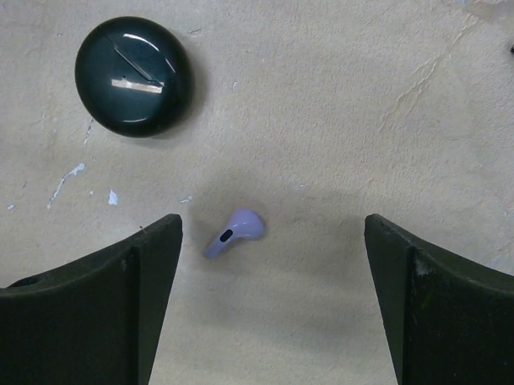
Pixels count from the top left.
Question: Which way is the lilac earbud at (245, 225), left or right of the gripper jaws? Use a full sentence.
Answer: Relative to my fingers, the lilac earbud at (245, 225) is on my left.

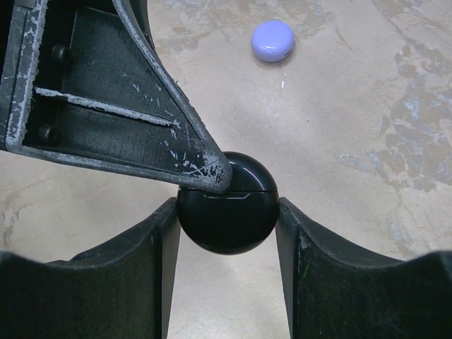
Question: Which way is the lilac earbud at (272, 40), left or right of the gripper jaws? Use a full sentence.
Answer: Relative to my fingers, the lilac earbud at (272, 40) is on my right.

